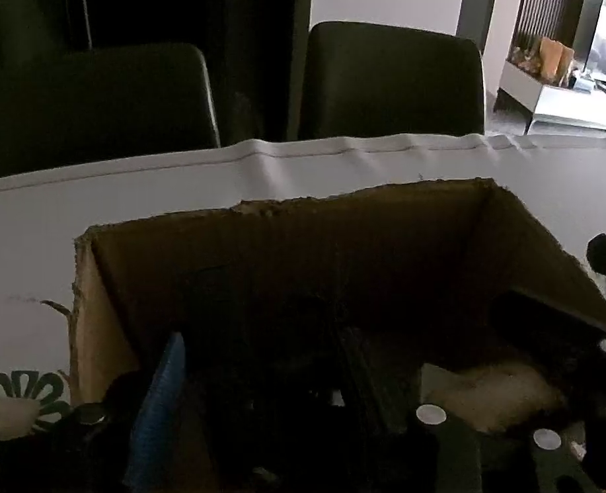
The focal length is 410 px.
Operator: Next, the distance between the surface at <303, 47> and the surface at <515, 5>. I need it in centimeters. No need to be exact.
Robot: 192
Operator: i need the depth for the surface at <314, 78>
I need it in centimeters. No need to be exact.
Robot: 67
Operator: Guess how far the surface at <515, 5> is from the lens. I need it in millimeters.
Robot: 2083
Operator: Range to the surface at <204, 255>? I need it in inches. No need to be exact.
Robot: 8
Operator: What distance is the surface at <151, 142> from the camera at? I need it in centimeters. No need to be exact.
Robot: 51
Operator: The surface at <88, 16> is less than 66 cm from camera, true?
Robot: no
